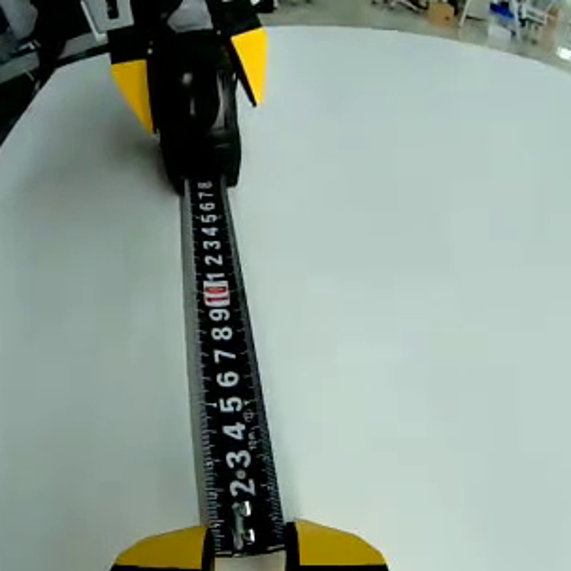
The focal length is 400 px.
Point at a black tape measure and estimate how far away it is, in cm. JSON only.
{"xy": [244, 517], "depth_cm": 11.5}
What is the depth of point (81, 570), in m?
0.116
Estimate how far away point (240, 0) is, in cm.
17.7
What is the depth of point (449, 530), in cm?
11.7
